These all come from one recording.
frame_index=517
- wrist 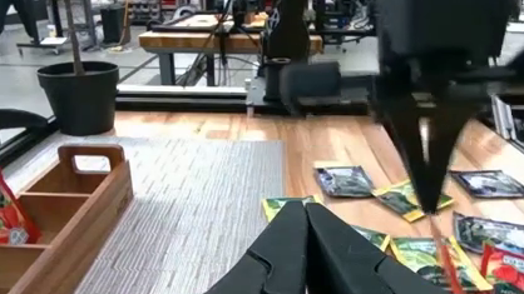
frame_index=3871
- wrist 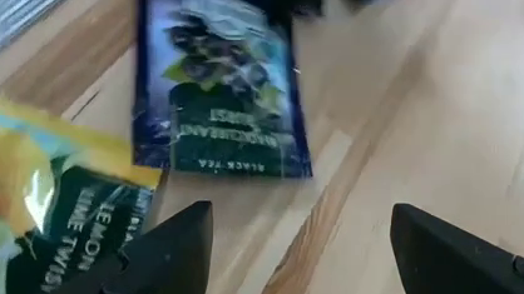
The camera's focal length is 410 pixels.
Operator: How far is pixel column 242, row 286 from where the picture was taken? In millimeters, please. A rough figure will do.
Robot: 139
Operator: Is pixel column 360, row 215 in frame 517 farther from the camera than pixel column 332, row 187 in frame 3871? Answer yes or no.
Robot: yes
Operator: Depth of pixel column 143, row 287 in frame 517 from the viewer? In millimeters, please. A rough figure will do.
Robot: 331
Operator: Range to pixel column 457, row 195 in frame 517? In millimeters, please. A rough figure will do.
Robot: 474
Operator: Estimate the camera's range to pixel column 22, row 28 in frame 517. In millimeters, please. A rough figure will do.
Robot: 5207
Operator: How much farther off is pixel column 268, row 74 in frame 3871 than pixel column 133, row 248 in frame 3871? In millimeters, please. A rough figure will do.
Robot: 78
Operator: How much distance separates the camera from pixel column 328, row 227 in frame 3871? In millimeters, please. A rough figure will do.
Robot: 157
